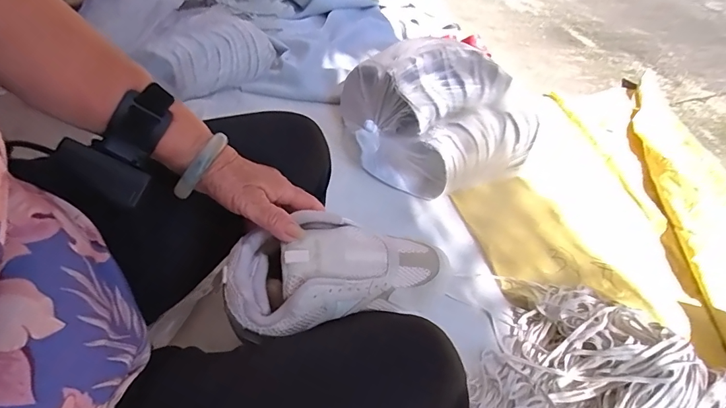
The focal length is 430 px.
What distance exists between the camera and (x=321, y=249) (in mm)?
377

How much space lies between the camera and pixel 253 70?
1191 mm

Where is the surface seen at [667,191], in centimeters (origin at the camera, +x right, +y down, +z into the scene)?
(76.4, -3.1, 106.7)

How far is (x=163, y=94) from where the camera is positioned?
0.350m

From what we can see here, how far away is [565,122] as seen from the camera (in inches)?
48.78

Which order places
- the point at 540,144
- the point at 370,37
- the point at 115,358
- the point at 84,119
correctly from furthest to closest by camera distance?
the point at 370,37
the point at 540,144
the point at 84,119
the point at 115,358

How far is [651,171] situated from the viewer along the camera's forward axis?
3.809 feet

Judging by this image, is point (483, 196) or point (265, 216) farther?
point (483, 196)

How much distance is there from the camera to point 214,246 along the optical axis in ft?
1.677

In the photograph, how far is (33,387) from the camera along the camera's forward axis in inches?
8.21

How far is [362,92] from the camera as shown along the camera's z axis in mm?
1089

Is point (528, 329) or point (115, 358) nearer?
point (115, 358)

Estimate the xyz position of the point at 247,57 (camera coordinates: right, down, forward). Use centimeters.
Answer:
(-31.9, -40.7, 118.0)

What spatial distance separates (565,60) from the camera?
64.49 inches

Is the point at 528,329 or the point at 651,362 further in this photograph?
the point at 528,329

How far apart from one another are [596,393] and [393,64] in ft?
2.622

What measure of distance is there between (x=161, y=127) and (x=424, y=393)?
0.984ft

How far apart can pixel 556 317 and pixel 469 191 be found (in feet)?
1.160

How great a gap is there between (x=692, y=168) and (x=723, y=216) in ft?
1.230

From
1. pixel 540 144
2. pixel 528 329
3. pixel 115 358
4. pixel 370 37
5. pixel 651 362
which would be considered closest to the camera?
pixel 115 358

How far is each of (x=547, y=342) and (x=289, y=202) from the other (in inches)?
23.74

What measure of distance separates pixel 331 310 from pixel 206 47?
969mm

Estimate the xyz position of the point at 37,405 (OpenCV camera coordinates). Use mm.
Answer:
(-158, 98, 207)
